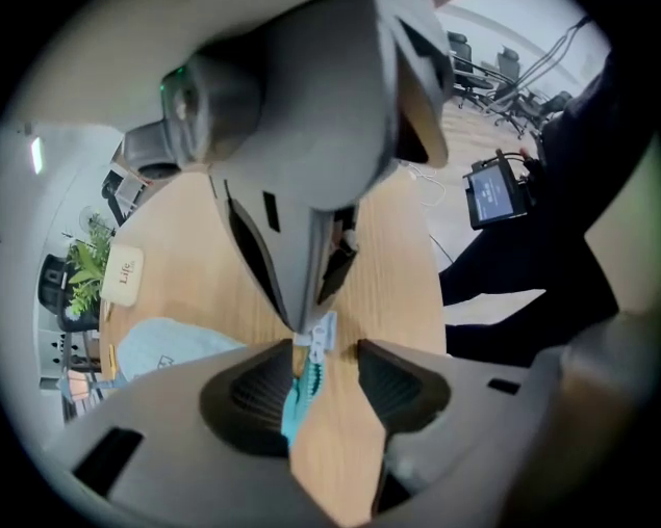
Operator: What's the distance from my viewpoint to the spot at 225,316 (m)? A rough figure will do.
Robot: ~0.15 m
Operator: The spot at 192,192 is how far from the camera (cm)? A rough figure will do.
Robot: ~22 cm
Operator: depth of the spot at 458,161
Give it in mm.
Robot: ~1050 mm
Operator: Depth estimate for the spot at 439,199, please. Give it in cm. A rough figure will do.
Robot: ~95 cm
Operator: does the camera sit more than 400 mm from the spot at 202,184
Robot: No
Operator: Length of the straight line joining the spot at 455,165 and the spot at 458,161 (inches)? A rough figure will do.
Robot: ~3 in
